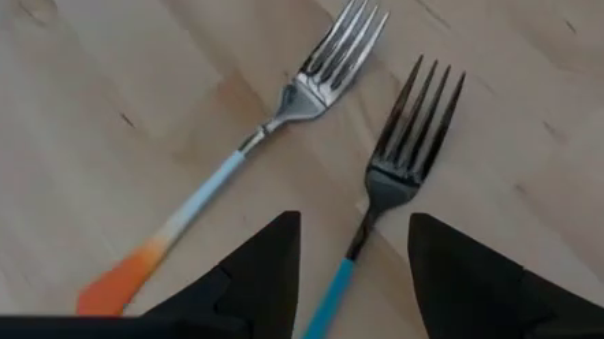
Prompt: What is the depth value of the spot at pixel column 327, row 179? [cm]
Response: 17.3 cm

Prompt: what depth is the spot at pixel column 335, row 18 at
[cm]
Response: 18.4 cm

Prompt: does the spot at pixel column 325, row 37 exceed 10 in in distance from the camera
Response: no

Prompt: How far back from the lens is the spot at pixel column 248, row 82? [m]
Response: 0.189 m

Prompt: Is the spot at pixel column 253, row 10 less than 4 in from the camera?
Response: no

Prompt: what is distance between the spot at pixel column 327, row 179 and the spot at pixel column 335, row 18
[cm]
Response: 6.9 cm

